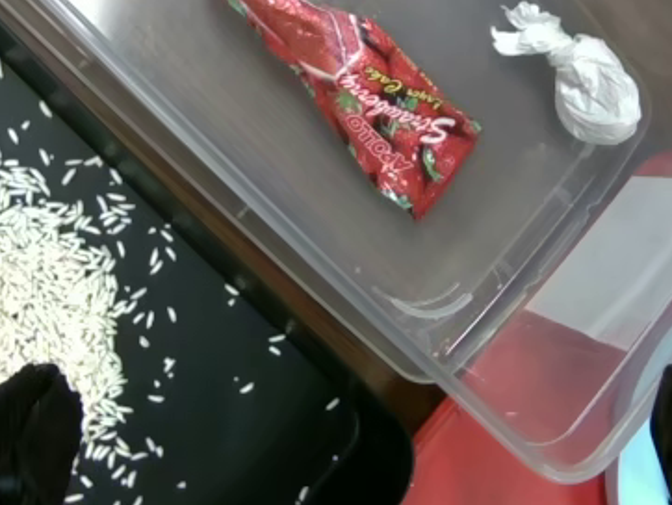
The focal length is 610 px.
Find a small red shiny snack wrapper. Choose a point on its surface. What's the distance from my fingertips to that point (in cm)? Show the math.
Where the fingertips would meet: at (360, 397), depth ≈ 9.5 cm
Small red shiny snack wrapper: at (409, 132), depth ≈ 26.0 cm
Forward = object depth - fingertip depth = 26.0 - 9.5 = 16.5 cm
Right of the fingertips ≈ 1.9 cm
Down from the fingertips ≈ -5.6 cm
Straight-line distance = √(forward² + right² + down²) = √(16.5² + 1.9² + (-5.6)²) = 17.5 cm
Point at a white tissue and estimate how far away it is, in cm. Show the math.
Position in the image: (598, 108)
Opposite edges: (516, 7), (630, 136)
Size in the image = √((630 - 516)² + (136 - 7)²) = 172 px
Physical size ≈ 7.9 cm
Distance from the camera = focal length · physical size / size in the image = 610 · 7.9 / 172 = 28.0 cm
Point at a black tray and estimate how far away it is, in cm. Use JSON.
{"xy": [260, 444], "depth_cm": 24.8}
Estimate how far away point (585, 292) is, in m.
0.24
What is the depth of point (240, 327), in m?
0.25
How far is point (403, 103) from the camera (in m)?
0.26
